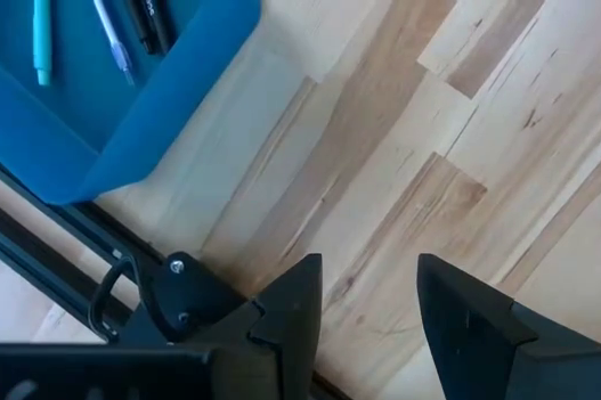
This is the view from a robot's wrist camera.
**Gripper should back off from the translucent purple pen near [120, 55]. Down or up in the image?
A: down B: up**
A

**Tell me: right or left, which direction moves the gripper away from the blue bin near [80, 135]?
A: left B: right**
B

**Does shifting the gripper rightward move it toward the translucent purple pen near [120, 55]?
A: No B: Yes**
A

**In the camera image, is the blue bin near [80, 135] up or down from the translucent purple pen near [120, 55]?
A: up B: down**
B

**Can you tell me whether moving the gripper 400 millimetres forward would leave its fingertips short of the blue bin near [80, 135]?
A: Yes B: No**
B

